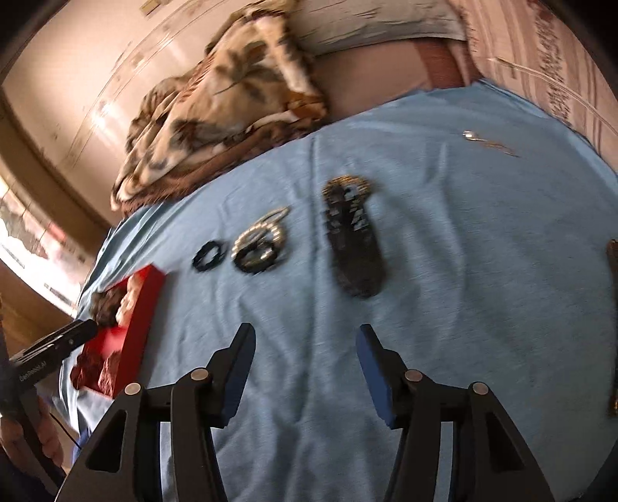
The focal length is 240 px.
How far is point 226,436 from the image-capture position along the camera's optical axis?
0.526 ft

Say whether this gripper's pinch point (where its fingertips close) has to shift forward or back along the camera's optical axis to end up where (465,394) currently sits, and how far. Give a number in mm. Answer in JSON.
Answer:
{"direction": "back", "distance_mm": 67}

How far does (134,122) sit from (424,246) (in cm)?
105.4

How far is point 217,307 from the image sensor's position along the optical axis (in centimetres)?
26.4

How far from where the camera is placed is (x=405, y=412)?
2.38 inches

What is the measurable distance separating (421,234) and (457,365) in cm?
11.9

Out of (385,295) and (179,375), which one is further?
(179,375)

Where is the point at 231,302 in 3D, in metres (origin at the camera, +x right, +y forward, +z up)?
(-0.082, 0.257, -0.041)

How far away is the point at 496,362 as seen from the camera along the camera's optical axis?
0.360ft

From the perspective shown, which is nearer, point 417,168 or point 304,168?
point 417,168

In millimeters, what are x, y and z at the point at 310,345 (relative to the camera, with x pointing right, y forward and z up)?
(5, 187, -65)

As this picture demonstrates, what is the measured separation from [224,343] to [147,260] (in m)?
0.354

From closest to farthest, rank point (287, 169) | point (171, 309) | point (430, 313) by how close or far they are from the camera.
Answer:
point (430, 313), point (171, 309), point (287, 169)

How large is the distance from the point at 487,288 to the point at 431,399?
12.9 centimetres

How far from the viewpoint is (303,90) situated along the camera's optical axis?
377 mm

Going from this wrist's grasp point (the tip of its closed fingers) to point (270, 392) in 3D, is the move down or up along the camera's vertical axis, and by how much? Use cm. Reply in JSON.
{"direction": "down", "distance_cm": 6.7}

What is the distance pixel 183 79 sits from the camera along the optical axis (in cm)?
52.1

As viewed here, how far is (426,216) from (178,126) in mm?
537

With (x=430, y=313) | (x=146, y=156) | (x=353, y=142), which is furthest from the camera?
(x=146, y=156)

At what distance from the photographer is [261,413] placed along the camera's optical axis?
0.541 ft

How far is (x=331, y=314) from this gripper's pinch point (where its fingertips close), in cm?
6.9

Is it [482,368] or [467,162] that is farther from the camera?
[467,162]

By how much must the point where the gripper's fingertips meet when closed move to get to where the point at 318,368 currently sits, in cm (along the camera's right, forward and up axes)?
(0.9, 4.2, -4.2)

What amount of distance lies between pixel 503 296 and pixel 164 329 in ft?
1.263

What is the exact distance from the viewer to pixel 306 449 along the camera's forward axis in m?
0.133

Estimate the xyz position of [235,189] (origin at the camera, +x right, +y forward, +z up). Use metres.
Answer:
(-0.132, 0.422, 0.147)

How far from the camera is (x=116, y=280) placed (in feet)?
1.540
